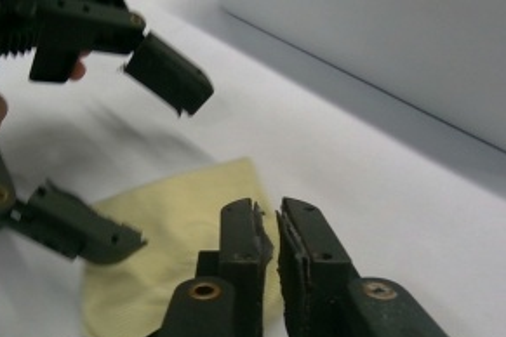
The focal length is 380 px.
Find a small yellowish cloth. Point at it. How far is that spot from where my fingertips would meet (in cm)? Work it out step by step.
Where the fingertips would meet: pixel (264, 230), depth: about 11.2 cm
Small yellowish cloth: pixel (171, 207), depth: about 18.0 cm
Forward = object depth - fingertip depth = 18.0 - 11.2 = 6.8 cm
Right of the fingertips: about -3.9 cm
Down from the fingertips: about -0.7 cm
Distance = sqrt(forward^2 + right^2 + down^2) = sqrt(6.8^2 + (-3.9)^2 + (-0.7)^2) = 7.9 cm
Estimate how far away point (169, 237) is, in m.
0.161
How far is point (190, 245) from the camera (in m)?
0.156
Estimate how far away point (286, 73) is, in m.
0.247
